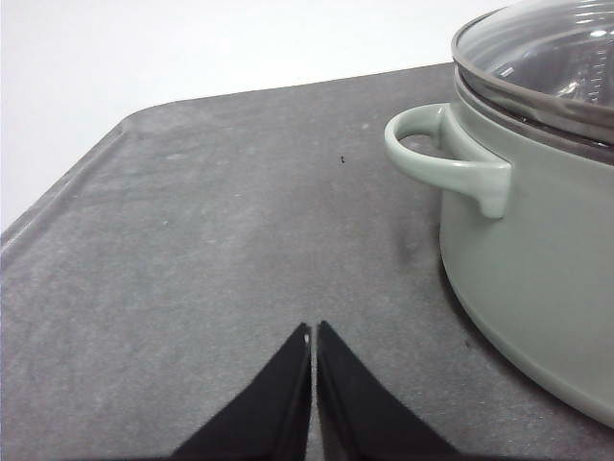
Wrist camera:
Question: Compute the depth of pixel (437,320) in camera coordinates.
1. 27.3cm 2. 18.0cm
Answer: 1.

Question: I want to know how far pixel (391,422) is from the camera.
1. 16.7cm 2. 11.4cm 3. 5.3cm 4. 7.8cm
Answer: 4.

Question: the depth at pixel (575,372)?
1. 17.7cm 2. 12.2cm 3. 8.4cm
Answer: 1.

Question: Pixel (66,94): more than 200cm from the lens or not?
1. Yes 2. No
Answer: 2.

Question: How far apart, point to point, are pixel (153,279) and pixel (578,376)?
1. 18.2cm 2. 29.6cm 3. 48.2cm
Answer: 2.

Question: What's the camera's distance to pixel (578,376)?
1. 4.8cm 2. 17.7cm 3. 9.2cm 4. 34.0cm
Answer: 2.

